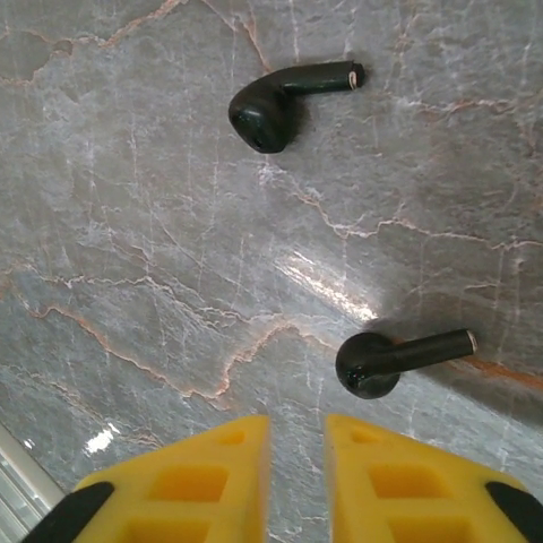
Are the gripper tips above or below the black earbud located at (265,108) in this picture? below
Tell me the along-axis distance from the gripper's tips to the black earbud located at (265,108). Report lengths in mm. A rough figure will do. approx. 37 millimetres
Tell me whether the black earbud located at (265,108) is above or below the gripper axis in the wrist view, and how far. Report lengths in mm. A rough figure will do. 61 millimetres up
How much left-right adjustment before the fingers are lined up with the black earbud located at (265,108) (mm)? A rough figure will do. 7 millimetres left
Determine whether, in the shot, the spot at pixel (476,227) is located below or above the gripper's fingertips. above
